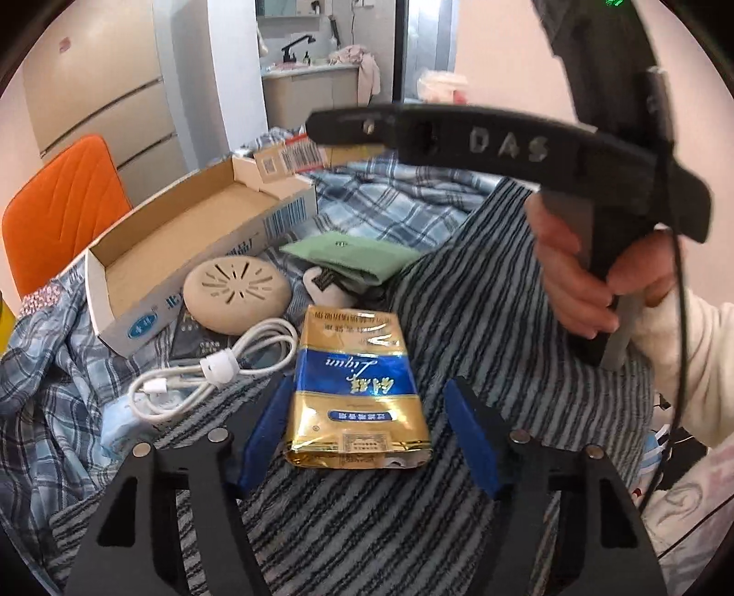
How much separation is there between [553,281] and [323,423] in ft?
0.437

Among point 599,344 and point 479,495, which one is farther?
point 599,344

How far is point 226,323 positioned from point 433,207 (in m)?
0.244

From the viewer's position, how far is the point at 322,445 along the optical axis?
99mm

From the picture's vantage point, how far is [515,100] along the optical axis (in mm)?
352

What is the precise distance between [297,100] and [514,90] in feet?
4.163

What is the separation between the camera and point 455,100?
14.23 inches

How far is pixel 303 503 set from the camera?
114 millimetres

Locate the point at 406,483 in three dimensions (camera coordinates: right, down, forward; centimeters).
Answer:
(2.0, 8.8, 12.0)

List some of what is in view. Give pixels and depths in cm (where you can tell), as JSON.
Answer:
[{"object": "dark striped cloth", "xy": [482, 321], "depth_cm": 17.0}, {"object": "coiled white cable", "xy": [206, 366]}, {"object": "green snap pouch", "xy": [353, 256], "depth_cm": 20.7}, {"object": "round beige vented disc", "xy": [236, 293], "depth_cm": 19.1}, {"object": "gold-and-blue soft pack", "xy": [355, 390], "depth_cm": 12.0}]

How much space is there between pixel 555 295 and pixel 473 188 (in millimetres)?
217

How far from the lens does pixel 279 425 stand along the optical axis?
0.094 metres

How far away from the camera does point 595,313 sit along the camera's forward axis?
0.372ft

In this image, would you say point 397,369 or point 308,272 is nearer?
point 397,369

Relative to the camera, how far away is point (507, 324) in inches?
6.63

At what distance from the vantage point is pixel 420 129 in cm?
6.7

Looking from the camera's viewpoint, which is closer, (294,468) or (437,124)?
(437,124)

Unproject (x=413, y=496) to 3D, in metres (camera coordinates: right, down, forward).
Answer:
(0.023, 0.094, 0.115)
